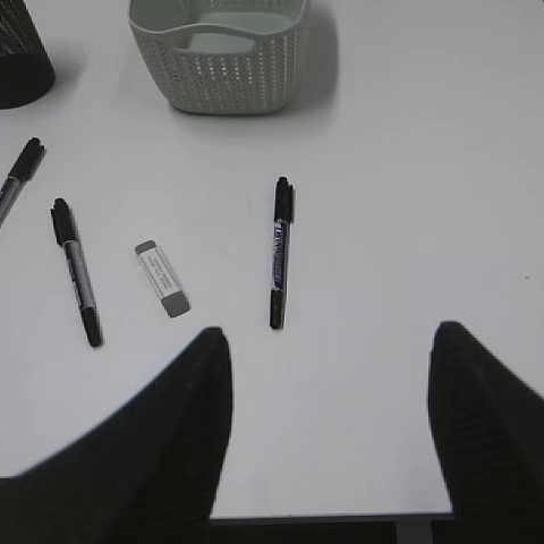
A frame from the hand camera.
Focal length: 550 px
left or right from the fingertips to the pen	left
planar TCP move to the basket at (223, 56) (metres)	left: 0.081, up: 0.030
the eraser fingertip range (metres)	0.294
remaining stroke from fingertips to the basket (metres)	0.377
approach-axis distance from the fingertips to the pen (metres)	0.272
